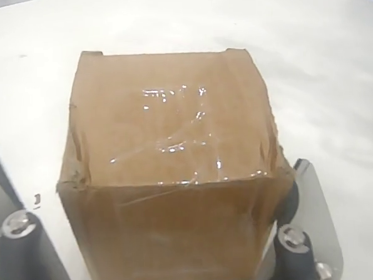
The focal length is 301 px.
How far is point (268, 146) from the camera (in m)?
0.100
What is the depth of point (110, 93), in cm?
11.7
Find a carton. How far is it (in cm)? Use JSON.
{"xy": [167, 165], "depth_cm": 9.6}
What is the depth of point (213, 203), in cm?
9.9
